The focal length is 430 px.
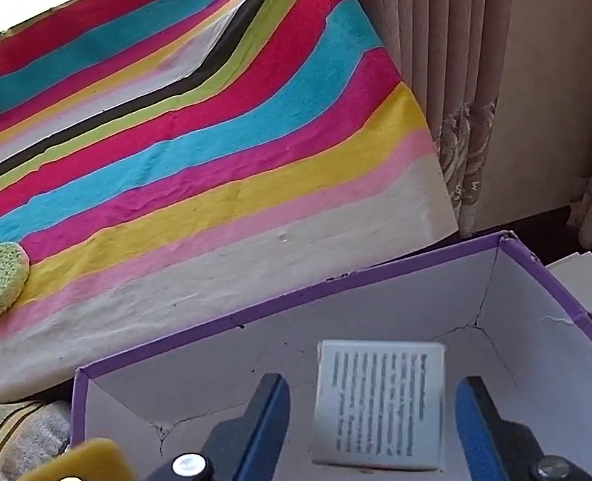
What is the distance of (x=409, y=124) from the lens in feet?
0.988

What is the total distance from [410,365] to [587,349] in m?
0.180

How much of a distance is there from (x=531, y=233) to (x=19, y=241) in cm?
103.3

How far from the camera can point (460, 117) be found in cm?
63.1

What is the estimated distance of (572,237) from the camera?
0.918m

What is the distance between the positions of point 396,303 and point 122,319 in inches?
7.08

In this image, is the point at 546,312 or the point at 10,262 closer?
the point at 546,312

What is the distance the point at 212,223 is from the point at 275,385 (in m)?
0.214

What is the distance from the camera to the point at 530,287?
23.4 cm

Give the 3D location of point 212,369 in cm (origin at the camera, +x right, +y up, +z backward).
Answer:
(-5.6, -8.2, -26.7)

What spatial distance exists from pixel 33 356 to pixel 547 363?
348 mm

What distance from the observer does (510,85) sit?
0.630m

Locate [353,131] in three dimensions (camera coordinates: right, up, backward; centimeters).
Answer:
(4.4, 8.8, -33.6)

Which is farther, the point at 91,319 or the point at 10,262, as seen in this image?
the point at 10,262

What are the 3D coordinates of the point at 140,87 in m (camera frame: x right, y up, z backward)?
(-0.213, 0.202, -0.520)

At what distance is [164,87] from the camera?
1.646 feet

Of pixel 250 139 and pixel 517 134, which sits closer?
pixel 250 139

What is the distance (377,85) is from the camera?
12.64 inches

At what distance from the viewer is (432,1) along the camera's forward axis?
453mm

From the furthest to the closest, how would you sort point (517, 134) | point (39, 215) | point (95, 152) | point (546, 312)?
point (517, 134), point (95, 152), point (39, 215), point (546, 312)

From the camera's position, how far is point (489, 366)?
290mm

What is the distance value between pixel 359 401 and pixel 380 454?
0.041 feet

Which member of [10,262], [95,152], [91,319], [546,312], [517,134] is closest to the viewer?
[546,312]
